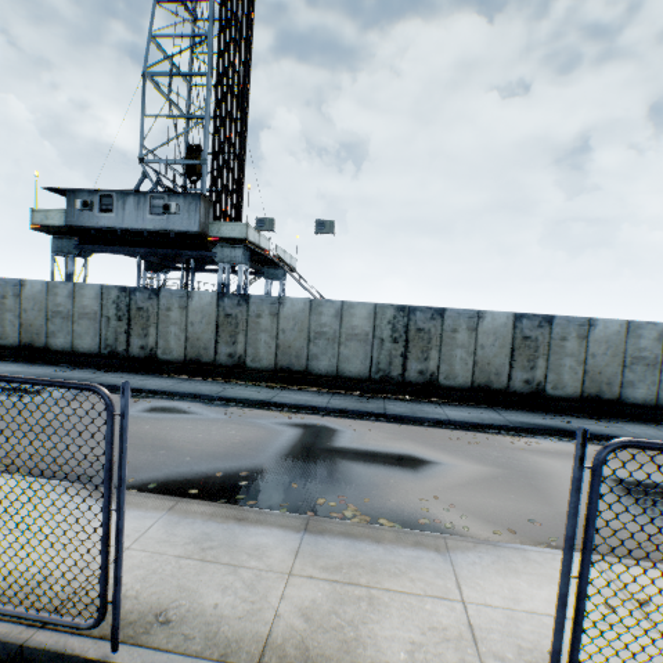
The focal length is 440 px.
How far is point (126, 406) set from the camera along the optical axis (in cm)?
338

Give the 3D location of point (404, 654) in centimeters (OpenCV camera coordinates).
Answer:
(63, 279, 374)

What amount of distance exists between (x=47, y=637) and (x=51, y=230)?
74.5ft

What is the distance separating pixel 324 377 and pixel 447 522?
1025cm

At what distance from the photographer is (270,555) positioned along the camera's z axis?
507cm

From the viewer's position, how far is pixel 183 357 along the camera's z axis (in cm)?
1736

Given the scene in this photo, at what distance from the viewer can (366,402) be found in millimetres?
15091

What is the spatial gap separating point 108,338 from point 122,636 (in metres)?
16.0

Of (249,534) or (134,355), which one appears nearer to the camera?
(249,534)

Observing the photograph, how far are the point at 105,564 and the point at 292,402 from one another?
35.1 feet

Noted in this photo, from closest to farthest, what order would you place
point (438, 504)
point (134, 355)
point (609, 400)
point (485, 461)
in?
point (438, 504)
point (485, 461)
point (609, 400)
point (134, 355)

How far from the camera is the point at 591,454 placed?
11.5m

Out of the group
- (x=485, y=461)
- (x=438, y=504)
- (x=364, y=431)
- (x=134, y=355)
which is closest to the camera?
(x=438, y=504)

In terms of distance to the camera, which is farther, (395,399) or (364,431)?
(395,399)

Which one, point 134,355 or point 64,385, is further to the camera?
point 134,355

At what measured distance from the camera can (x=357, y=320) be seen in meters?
16.6

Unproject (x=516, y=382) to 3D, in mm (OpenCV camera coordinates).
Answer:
(6608, 1874, 16077)

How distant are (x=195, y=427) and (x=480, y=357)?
10.3 meters

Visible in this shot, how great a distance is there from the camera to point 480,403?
635 inches

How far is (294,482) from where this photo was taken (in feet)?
25.9

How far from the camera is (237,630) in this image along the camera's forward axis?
382cm

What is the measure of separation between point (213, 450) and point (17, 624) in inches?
223

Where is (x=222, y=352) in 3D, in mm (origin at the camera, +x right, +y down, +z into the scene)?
(-4305, 853, 17185)
